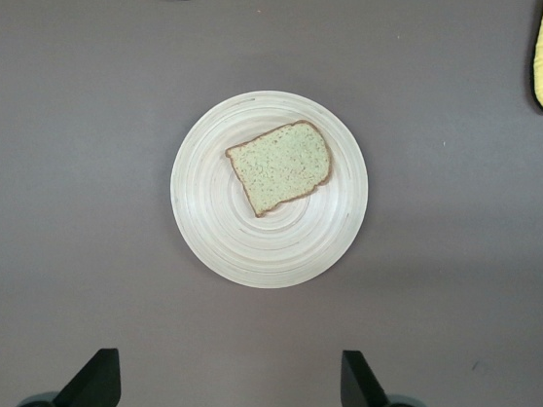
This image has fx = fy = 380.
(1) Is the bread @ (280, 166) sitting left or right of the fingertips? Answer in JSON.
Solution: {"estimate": "right"}
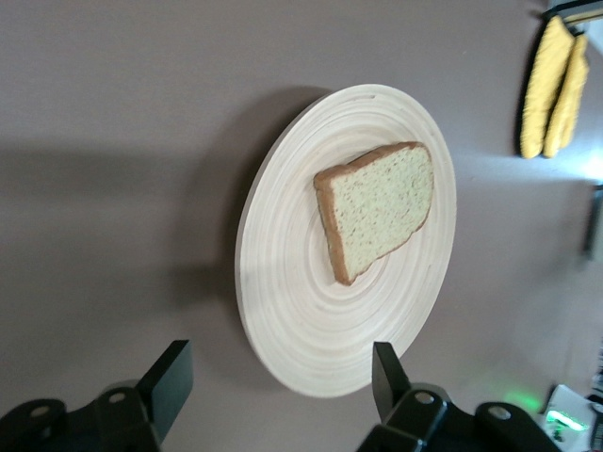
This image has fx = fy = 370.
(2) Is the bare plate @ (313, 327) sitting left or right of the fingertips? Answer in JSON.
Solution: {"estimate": "right"}
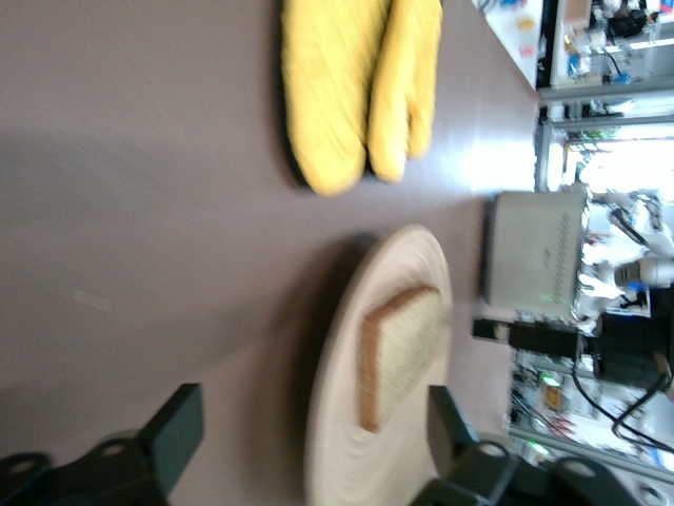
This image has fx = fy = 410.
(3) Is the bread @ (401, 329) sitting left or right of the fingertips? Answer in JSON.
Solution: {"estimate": "right"}
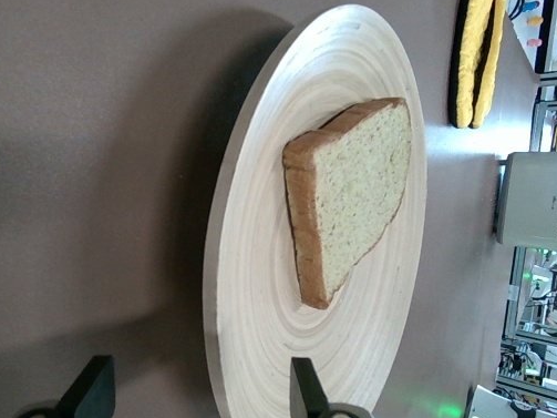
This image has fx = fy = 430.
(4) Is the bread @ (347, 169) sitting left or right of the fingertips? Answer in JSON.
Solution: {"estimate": "right"}
